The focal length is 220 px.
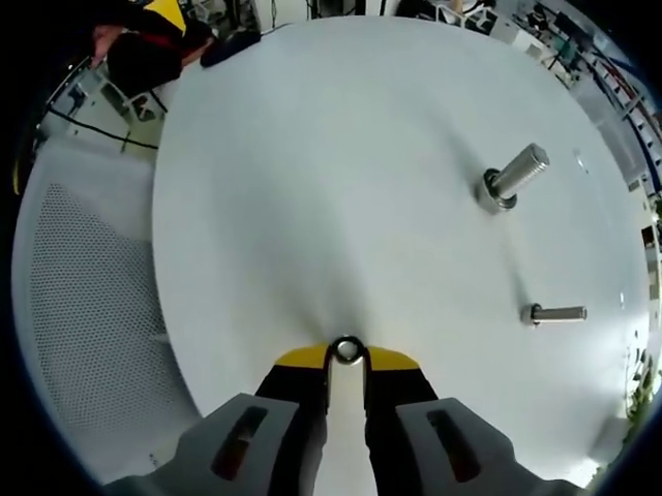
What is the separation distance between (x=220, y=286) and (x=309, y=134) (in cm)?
13.3

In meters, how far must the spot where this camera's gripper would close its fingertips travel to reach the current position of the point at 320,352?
0.038

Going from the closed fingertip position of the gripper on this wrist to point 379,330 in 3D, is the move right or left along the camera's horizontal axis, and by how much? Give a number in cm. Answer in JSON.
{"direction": "right", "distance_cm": 2.0}

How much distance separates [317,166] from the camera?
0.491 ft

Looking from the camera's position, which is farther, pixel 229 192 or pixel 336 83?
pixel 336 83

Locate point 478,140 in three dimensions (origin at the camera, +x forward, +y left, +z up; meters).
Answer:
(0.158, -0.133, 0.108)

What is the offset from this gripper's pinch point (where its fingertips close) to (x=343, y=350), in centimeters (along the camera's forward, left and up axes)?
(-0.5, 0.1, 0.4)

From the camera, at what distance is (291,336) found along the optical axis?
12.4 centimetres

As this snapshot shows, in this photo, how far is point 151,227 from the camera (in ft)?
0.470

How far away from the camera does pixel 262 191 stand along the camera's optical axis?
0.479 ft

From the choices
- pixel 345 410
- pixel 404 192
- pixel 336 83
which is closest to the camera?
pixel 345 410

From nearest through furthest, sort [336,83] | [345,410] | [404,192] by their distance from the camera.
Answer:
[345,410] < [404,192] < [336,83]

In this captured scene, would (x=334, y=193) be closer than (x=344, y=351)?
No

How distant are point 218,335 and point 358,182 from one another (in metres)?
0.142

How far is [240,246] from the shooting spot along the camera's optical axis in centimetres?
13.7

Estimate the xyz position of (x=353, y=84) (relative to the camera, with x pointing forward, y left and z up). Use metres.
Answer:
(0.174, -0.015, 0.171)

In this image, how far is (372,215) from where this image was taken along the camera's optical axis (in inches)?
5.53

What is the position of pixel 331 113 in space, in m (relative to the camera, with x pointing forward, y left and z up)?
(0.163, 0.006, 0.121)

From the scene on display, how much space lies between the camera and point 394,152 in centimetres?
15.2

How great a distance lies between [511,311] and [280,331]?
0.542 ft

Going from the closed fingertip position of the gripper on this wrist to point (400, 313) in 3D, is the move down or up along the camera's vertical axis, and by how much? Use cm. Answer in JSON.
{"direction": "up", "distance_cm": 2.5}

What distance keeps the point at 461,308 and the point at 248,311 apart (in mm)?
138

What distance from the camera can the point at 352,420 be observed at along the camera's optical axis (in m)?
0.110

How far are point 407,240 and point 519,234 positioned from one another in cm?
10.7

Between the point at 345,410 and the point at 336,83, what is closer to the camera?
the point at 345,410

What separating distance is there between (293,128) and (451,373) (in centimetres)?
22.0

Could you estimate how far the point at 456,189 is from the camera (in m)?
0.145
